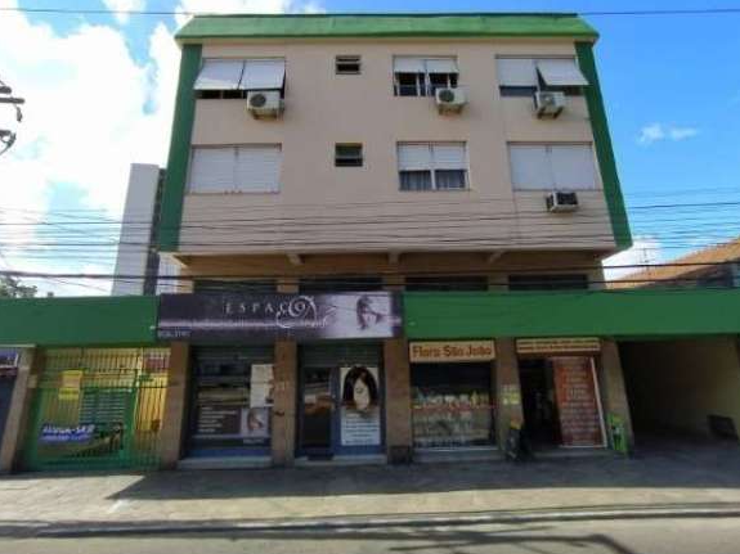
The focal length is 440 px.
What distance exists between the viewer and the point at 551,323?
1102 cm

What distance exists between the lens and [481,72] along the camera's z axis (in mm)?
13857

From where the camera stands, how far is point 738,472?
983cm

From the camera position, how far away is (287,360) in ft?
40.1

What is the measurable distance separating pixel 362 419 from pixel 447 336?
3.51 meters

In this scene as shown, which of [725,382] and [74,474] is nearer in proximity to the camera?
[74,474]

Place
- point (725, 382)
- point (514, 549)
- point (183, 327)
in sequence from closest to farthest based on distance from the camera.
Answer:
point (514, 549) < point (183, 327) < point (725, 382)

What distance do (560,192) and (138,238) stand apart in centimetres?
2224

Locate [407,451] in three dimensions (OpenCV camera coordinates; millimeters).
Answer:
(963, 4521, 11640)

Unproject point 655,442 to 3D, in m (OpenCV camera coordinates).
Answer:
(8.50, 4.93, 13.43)

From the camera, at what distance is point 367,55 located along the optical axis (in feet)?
46.1

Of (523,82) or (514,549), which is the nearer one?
(514,549)

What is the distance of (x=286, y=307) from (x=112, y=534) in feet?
17.6

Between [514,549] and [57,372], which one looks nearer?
[514,549]

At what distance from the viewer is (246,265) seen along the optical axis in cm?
1309

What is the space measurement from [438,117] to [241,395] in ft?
32.6

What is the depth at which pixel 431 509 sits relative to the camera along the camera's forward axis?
8.04 metres

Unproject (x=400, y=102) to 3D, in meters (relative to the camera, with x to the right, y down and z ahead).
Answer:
(0.94, -5.38, 13.49)

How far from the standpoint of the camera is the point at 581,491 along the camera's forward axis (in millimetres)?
8769

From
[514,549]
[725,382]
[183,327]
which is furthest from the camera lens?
[725,382]

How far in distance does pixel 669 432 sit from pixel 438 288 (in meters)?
9.51

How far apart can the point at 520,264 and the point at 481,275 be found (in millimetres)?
1247

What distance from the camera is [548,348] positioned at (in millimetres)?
12742
